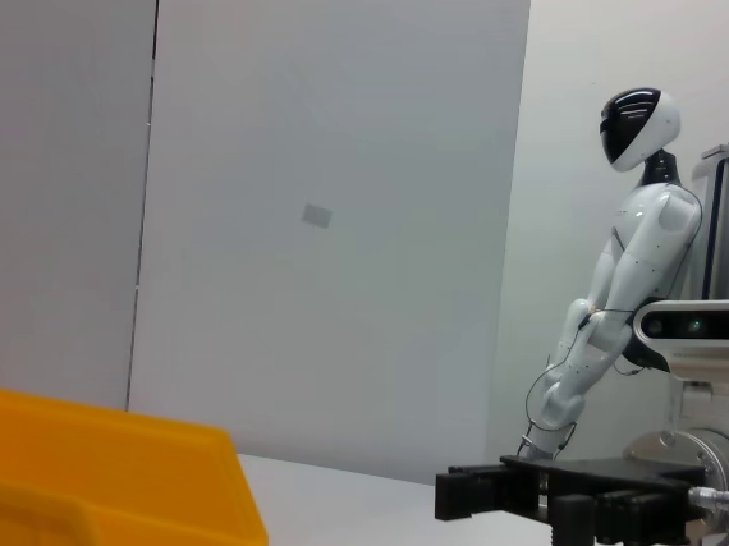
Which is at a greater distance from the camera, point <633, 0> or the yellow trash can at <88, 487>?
Probably point <633, 0>.

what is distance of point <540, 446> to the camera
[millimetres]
About 2088 mm.

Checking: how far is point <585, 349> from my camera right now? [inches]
It's about 76.4 in away.

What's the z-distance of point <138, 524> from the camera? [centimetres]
About 48.7 cm from the camera.

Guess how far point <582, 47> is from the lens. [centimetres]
252.1 cm, roughly.

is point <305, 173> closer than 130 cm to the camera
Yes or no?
Yes.

